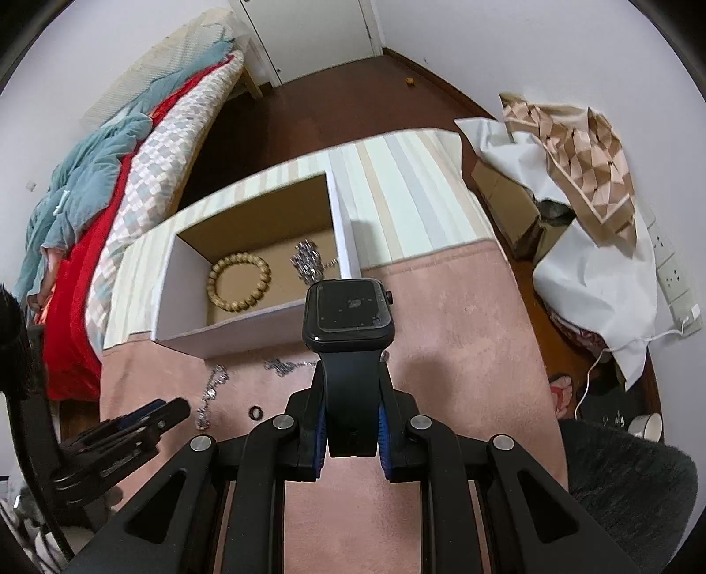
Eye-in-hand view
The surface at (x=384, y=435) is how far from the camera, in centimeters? 7.4 centimeters
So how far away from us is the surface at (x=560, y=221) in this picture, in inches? 17.8 inches
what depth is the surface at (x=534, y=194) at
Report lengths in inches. 18.9 inches
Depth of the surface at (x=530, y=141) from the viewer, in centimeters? 48.8 centimeters
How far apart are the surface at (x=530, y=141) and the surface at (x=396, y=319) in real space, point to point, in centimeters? 65.1 centimeters
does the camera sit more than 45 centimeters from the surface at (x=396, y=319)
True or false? False
